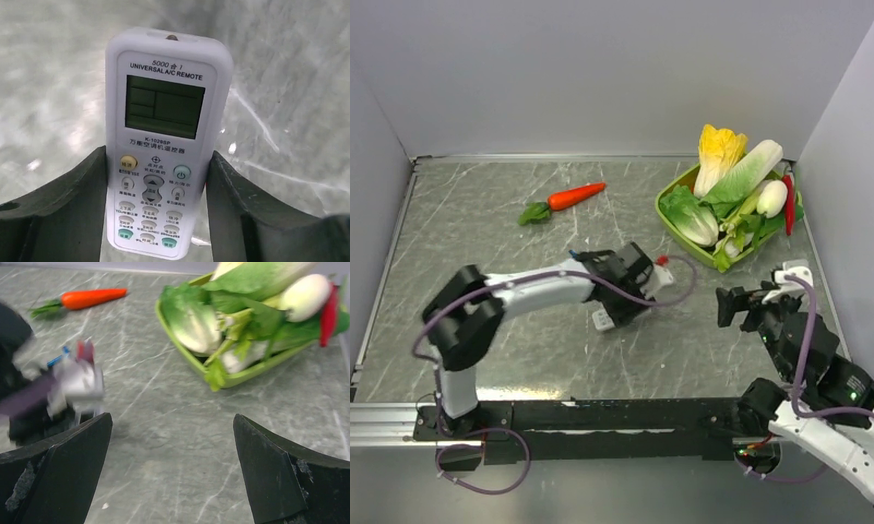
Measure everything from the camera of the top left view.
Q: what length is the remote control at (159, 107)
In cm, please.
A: 8.0 centimeters
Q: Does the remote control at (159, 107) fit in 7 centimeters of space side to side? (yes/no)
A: yes
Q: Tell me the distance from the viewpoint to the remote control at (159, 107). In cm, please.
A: 11.6 centimeters
